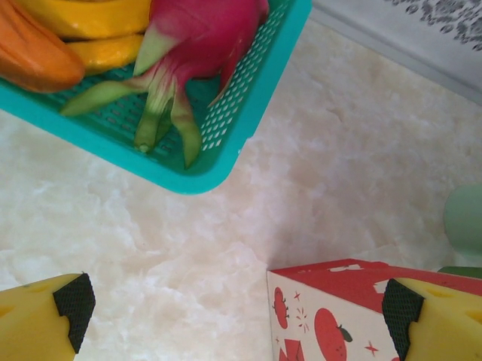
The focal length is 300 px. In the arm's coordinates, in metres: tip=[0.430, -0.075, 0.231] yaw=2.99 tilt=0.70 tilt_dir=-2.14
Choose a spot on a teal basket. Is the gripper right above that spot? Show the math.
Teal basket: at (266, 59)
Where the gripper would land: (167, 252)
Gap right in the picture ≈ 0.059 m
Gap up in the picture ≈ 0.156 m
Picture right, in the arm's axes = (cos(yaw), sin(yaw)) = (cos(2.99), sin(2.99)) = (-0.989, 0.151)
Picture up, in the arm's axes = (-sin(yaw), cos(yaw)) = (-0.151, -0.989)
Move = gap right × picture right + gap up × picture up = 0.059 × (-0.989, 0.151) + 0.156 × (-0.151, -0.989) = (-0.082, -0.145) m
Goal = tip + move = (0.430, -0.075) + (-0.082, -0.145) = (0.348, -0.220) m
Distance to move = √((-0.082)² + (-0.145)²) = 0.167 m
Lined up (within 0.02 m)? 0.167 ≥ 0.02, so no
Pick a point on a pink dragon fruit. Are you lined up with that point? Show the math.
Pink dragon fruit: at (196, 39)
Where the gripper would land: (167, 252)
Gap right in the picture ≈ 0.006 m
Gap up in the picture ≈ 0.174 m
Picture right, in the arm's axes = (cos(yaw), sin(yaw)) = (cos(2.99), sin(2.99)) = (-0.989, 0.151)
Picture up, in the arm's axes = (-sin(yaw), cos(yaw)) = (-0.151, -0.989)
Move = gap right × picture right + gap up × picture up = 0.006 × (-0.989, 0.151) + 0.174 × (-0.151, -0.989) = (-0.032, -0.171) m
Goal = tip + move = (0.430, -0.075) + (-0.032, -0.171) = (0.398, -0.246) m
Distance to move = √((-0.032)² + (-0.171)²) = 0.174 m
Lined up (within 0.02 m)? 0.174 ≥ 0.02, so no
